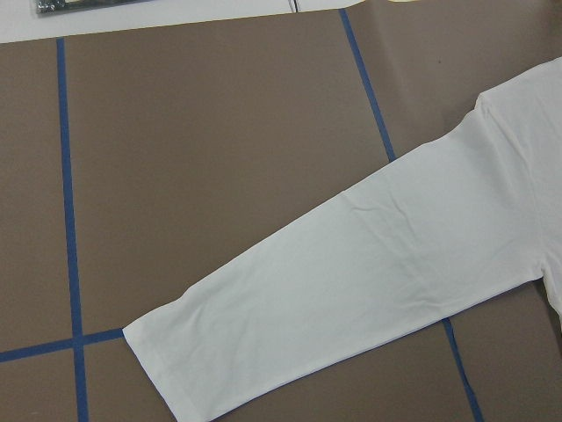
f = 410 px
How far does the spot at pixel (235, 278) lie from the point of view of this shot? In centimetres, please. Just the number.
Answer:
46.2
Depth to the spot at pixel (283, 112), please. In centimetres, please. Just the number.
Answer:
54.1
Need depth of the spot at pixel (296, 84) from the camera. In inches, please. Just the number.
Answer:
21.9
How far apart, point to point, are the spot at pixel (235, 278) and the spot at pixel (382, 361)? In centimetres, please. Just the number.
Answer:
18.6
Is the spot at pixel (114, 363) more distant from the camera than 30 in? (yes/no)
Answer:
No
